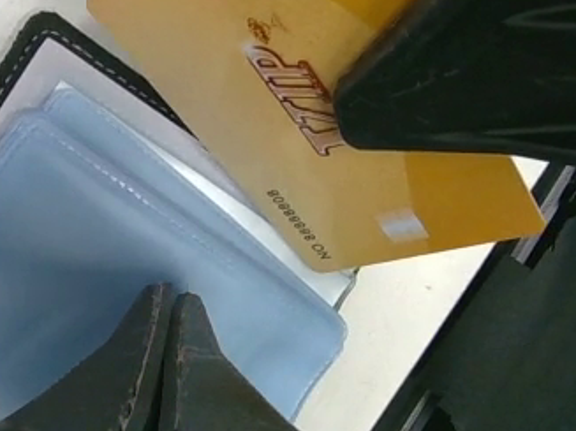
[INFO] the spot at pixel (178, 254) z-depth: 15.0 centimetres
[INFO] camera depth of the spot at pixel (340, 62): 12.1 centimetres
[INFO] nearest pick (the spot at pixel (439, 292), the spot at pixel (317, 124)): the spot at pixel (317, 124)
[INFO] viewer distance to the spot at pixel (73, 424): 7.5 centimetres
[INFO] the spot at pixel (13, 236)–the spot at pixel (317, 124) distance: 6.3 centimetres
